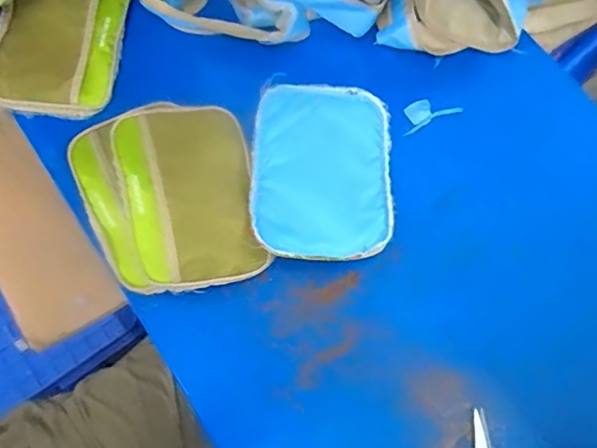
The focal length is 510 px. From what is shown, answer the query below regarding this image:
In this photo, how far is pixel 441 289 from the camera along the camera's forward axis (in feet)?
1.74

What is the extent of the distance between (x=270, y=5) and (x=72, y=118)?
251 mm

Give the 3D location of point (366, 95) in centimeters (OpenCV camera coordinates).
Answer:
(7.6, -14.3, 57.3)

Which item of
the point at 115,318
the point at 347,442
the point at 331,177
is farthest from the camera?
the point at 115,318

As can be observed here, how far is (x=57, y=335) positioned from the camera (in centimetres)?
52.1

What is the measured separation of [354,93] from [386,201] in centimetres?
13.3

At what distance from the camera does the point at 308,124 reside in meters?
0.56

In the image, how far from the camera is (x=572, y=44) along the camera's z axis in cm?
73.1

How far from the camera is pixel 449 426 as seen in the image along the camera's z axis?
18.96 inches

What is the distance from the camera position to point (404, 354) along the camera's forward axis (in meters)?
0.50

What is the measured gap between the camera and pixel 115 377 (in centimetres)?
55.2

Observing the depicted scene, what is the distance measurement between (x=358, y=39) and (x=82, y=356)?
0.62 meters

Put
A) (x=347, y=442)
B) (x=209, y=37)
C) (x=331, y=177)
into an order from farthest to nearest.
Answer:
(x=209, y=37)
(x=331, y=177)
(x=347, y=442)

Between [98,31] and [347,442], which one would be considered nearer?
[347,442]

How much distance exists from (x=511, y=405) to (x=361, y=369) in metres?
0.15

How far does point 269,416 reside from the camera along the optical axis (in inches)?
19.07

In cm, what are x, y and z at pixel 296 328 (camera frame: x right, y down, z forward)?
(-0.2, 10.4, 50.9)

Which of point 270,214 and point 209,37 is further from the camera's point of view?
point 209,37

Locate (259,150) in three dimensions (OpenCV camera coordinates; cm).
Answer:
(-4.1, -7.7, 54.0)

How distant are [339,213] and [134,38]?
313mm

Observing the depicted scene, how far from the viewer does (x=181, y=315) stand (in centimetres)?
50.3

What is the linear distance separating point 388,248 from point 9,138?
1.516ft

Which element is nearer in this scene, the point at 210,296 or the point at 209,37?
the point at 210,296
